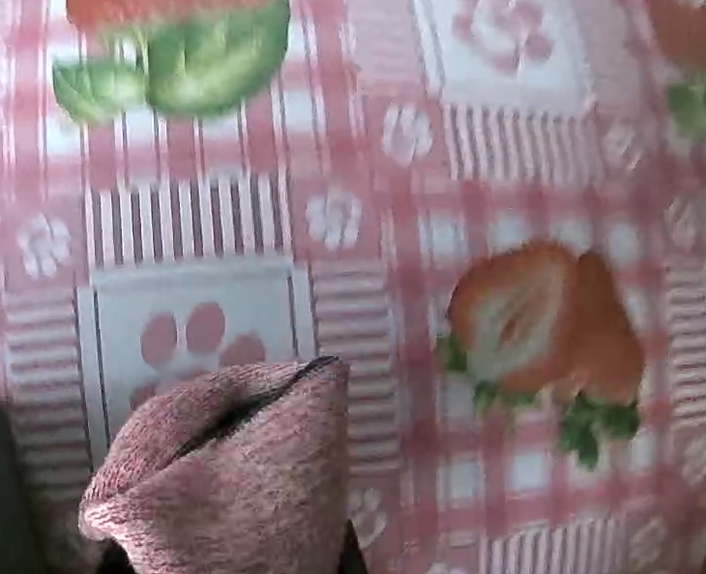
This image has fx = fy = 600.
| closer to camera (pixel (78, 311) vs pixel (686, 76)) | pixel (78, 311) |
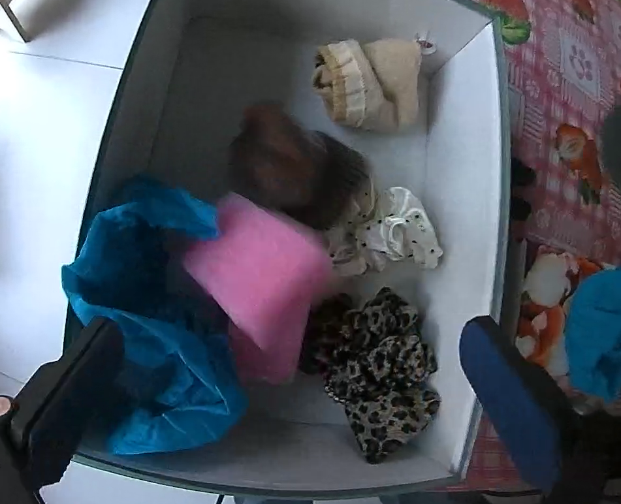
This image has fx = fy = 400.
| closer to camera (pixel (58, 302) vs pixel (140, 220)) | pixel (140, 220) |
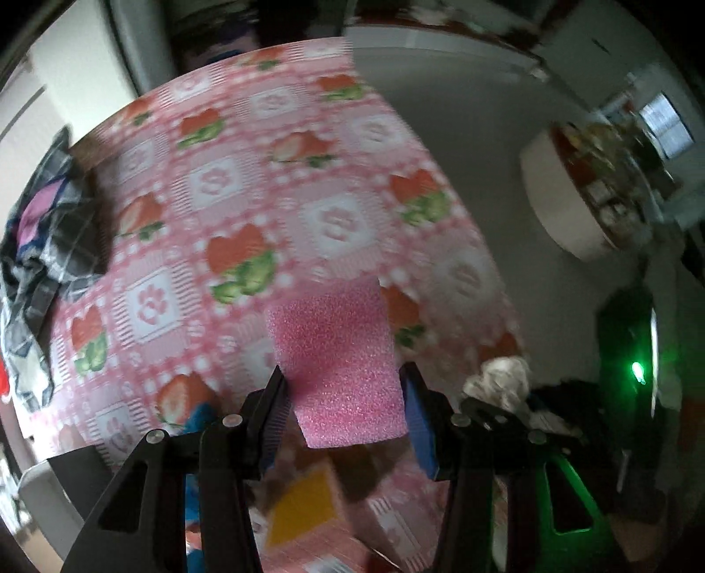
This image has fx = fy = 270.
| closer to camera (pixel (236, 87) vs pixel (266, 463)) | pixel (266, 463) |
